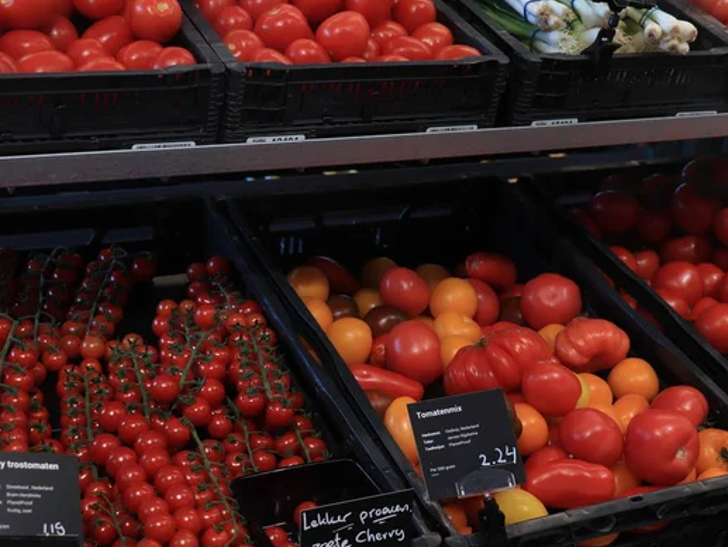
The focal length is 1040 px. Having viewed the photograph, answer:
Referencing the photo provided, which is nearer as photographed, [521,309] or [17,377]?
[17,377]

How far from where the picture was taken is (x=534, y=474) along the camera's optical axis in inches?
79.1

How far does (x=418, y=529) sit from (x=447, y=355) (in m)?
0.62

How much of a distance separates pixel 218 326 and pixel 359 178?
2.35ft

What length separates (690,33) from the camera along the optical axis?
2.25m

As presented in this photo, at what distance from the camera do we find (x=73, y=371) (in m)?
2.21

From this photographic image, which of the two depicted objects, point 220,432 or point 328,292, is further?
point 328,292

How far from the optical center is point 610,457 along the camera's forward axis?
207 centimetres

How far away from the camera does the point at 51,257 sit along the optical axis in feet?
8.31

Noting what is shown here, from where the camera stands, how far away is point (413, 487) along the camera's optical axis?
6.17 feet

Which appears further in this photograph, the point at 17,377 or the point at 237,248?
the point at 237,248

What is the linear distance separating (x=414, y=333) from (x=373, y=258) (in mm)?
503

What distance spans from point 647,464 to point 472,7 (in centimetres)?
112

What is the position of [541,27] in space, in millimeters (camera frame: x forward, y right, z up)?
(2335, 400, 554)

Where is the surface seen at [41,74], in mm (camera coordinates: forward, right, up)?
(1756, -541, 335)

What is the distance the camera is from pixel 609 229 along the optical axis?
2.93 meters

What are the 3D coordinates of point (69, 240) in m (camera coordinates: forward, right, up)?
(2.65, -0.75, 0.08)

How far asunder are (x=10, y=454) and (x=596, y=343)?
1313 mm

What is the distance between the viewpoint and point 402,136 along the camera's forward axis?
2.04 metres

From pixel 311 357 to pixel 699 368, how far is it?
87 centimetres

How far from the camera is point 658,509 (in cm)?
193
